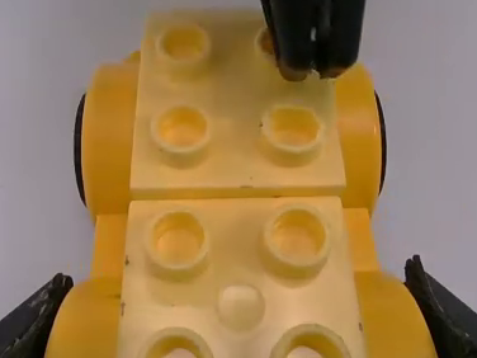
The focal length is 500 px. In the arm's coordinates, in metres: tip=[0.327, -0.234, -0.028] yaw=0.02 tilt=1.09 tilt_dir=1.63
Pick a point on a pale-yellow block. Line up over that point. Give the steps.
Pale-yellow block: at (241, 331)
Where the gripper would land: (225, 303)
Offset right in the picture ~ 0.005 m
Offset up in the picture ~ -0.012 m
Picture right, in the arm's axes = (cos(yaw), sin(yaw)) = (cos(0.02), sin(0.02)) = (1.000, 0.020)
Picture up, in the arm's axes = (-sin(yaw), cos(yaw)) = (-0.020, 1.000)
Move = offset right * picture right + offset up * picture up = 0.005 * (1.000, 0.020) + (-0.012) * (-0.020, 1.000) = (0.005, -0.012) m
Target = tip + move = (0.327, -0.234) + (0.005, -0.012) = (0.332, -0.246) m
Length of the move = sqrt(0.005**2 + (-0.012)**2) = 0.013 m
Lined up before the move (within 0.02 m)? 0.013 < 0.02, so yes
